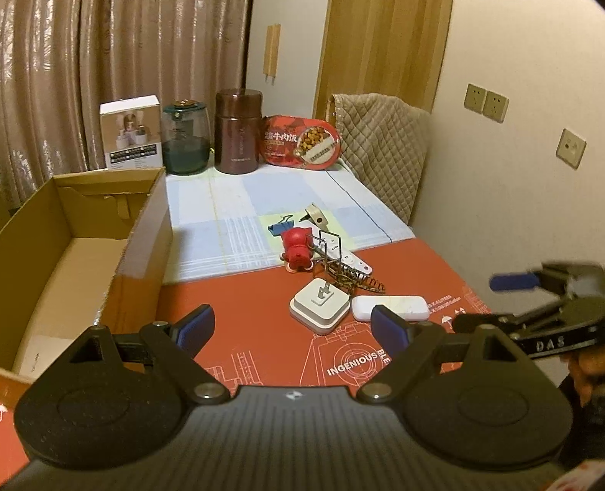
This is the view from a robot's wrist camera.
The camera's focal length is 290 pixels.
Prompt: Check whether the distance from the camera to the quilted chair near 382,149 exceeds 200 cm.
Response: No.

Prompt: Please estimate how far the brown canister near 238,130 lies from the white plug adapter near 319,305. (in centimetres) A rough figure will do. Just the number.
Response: 44

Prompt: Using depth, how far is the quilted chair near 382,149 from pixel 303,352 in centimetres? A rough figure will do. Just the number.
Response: 73

